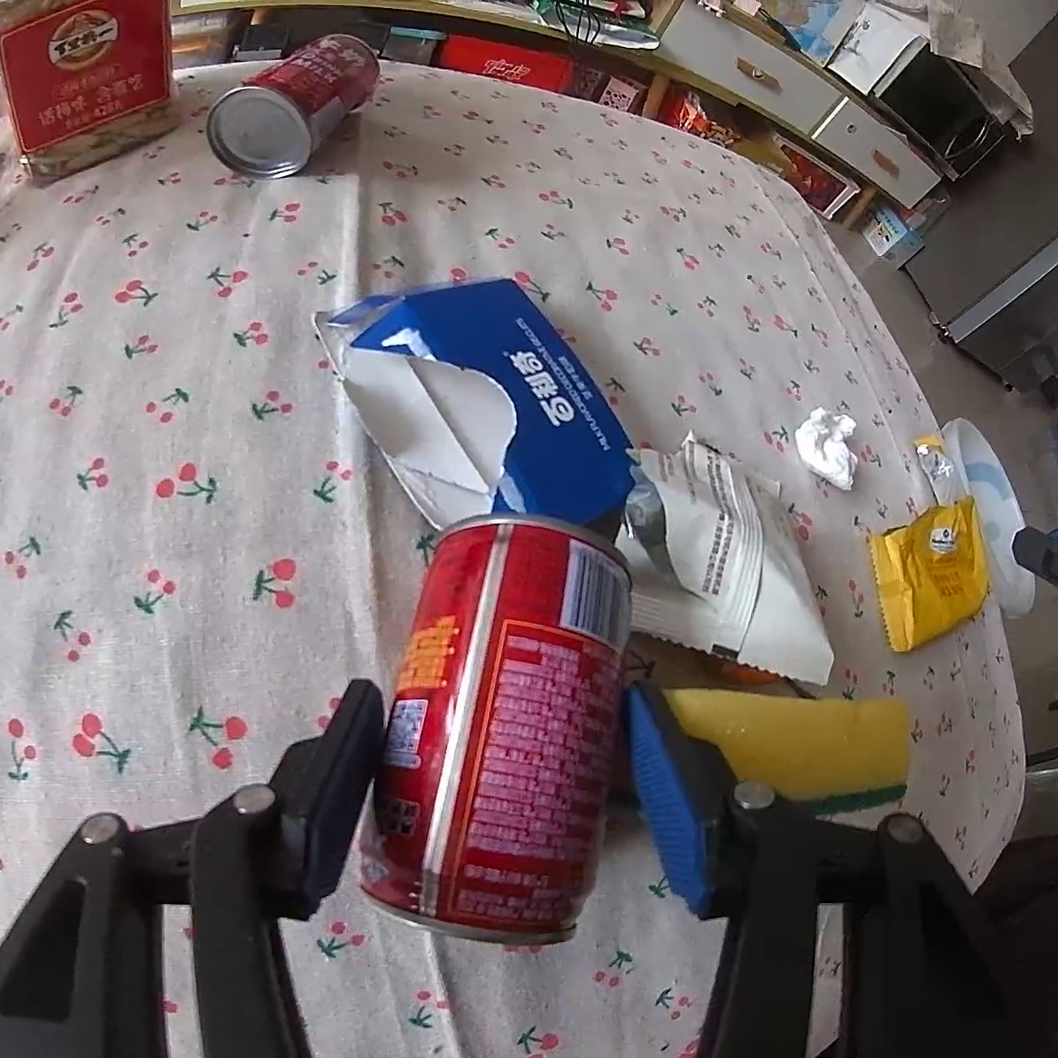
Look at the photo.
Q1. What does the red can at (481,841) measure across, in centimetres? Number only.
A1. 4.3

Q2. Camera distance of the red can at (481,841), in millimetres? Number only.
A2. 83

